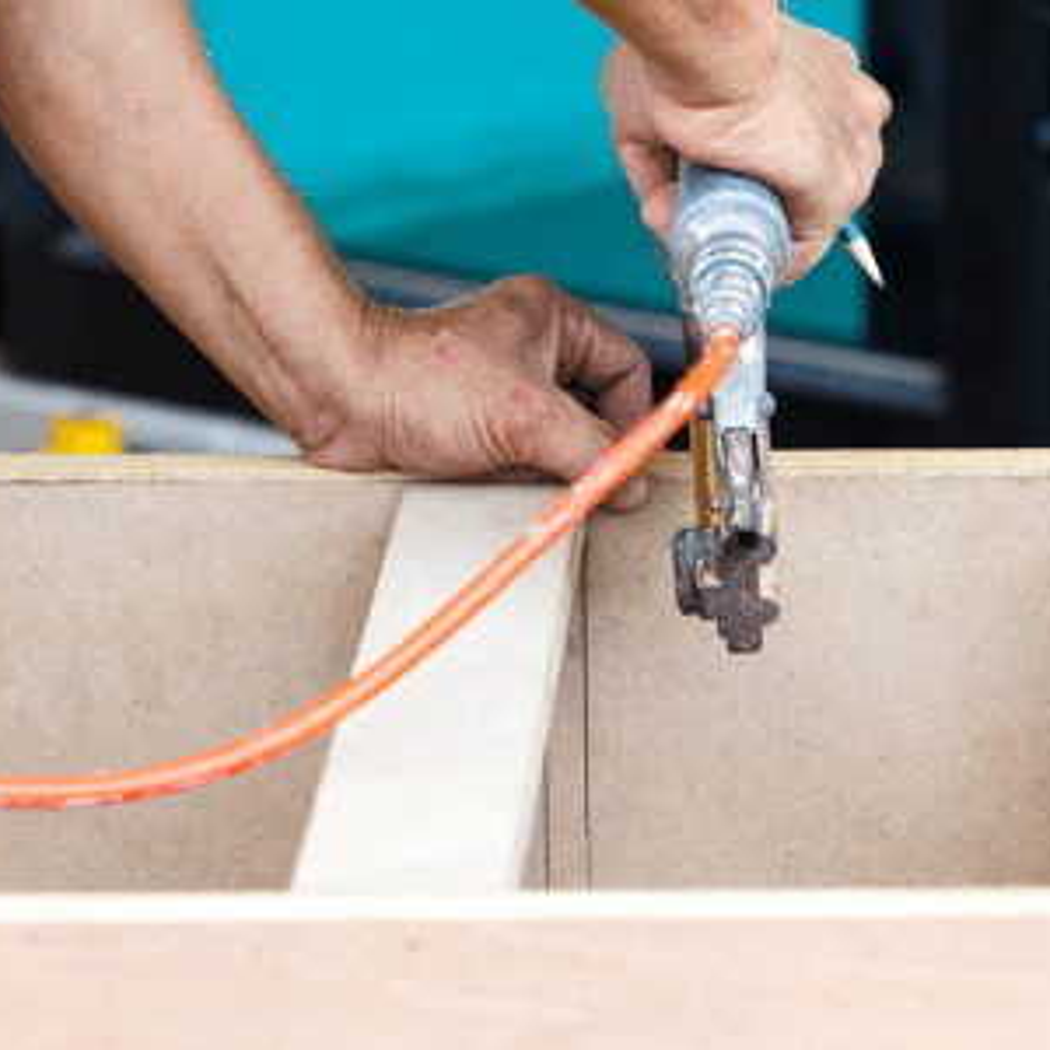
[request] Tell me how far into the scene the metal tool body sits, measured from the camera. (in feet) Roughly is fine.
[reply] Approximately 4 ft
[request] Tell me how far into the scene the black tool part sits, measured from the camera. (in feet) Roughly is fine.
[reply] Approximately 4 ft
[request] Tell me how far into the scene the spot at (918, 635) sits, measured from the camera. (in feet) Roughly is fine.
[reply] Approximately 5 ft
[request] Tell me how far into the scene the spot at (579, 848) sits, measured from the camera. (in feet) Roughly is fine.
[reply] Approximately 5 ft
